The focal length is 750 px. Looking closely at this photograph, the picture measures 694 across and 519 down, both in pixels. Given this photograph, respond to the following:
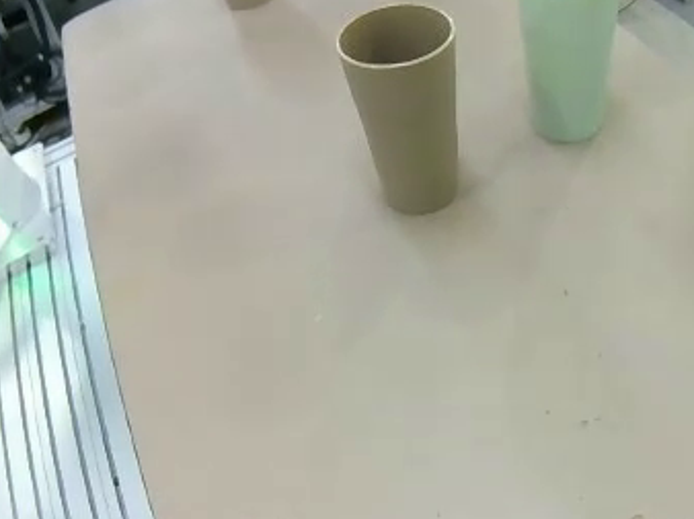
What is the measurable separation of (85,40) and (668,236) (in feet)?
3.166

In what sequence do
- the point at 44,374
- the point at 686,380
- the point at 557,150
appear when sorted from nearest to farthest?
1. the point at 686,380
2. the point at 557,150
3. the point at 44,374

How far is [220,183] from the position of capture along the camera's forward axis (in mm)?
752

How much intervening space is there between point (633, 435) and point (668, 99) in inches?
12.82

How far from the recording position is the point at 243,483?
0.521 m

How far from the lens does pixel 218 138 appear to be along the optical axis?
805mm

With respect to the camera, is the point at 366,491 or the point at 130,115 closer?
the point at 366,491

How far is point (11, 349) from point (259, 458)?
482 millimetres

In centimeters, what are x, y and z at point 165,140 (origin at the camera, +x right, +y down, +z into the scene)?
(-20.9, -13.8, 84.2)

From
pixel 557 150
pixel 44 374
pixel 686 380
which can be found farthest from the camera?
pixel 44 374

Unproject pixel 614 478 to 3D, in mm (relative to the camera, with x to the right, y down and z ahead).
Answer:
(164, 134, 427)

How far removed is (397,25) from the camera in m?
0.569

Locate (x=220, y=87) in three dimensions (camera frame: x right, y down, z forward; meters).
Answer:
(-0.152, -0.206, 0.875)

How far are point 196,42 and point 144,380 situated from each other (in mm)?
537

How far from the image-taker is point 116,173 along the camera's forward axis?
840 millimetres

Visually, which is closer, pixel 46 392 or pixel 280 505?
pixel 280 505

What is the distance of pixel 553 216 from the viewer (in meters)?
0.575

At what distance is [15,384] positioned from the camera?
0.822 metres

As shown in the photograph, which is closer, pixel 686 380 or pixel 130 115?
pixel 686 380

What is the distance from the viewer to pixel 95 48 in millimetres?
1098

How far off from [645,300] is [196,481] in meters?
0.353

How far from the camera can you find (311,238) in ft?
2.142

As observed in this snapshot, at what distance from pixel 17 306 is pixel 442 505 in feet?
2.184
